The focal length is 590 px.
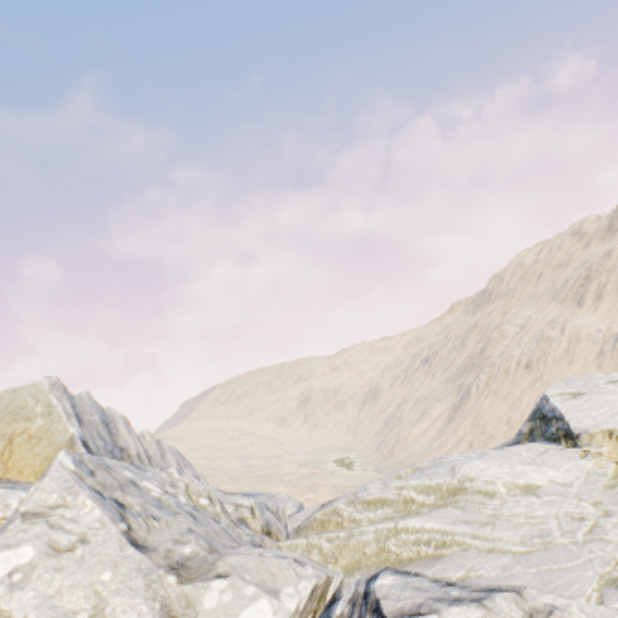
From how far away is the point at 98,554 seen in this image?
7443 millimetres

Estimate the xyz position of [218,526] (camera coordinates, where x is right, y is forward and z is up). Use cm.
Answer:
(-148, 1002, -372)

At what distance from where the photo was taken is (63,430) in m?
17.3

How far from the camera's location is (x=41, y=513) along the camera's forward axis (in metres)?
8.13

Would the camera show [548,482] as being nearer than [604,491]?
No

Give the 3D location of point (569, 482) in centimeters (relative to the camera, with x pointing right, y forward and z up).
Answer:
(590, 1264, -395)

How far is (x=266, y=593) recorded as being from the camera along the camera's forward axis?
6.54m

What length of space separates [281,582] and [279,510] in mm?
14260

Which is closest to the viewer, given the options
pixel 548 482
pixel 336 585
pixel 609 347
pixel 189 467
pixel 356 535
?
pixel 336 585

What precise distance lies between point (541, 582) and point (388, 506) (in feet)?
20.2

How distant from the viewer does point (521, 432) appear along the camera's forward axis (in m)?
18.4

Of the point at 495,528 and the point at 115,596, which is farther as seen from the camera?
the point at 495,528

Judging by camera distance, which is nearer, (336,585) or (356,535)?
(336,585)

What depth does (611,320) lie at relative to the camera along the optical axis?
72.4 m

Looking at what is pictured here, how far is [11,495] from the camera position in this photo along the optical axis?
12.0 m

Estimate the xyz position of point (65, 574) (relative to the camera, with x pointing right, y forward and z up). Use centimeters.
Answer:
(-286, 722, -320)

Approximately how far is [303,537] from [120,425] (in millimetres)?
9078

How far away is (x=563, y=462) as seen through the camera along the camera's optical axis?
44.3 feet

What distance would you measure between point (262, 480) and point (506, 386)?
109 feet

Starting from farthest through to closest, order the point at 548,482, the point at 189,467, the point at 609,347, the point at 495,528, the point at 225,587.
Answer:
the point at 609,347 → the point at 189,467 → the point at 548,482 → the point at 495,528 → the point at 225,587

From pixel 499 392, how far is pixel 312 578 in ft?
239

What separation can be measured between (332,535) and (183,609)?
922cm

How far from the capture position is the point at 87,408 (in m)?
19.6
